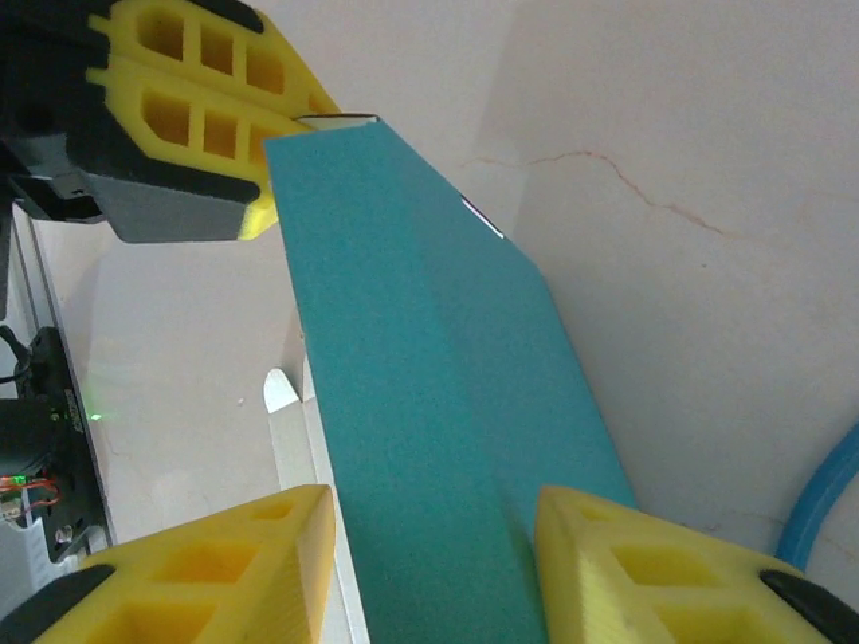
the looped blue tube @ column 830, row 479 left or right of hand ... right
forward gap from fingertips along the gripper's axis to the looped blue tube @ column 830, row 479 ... 6 centimetres
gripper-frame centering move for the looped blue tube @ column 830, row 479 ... right: 13 centimetres / down: 5 centimetres
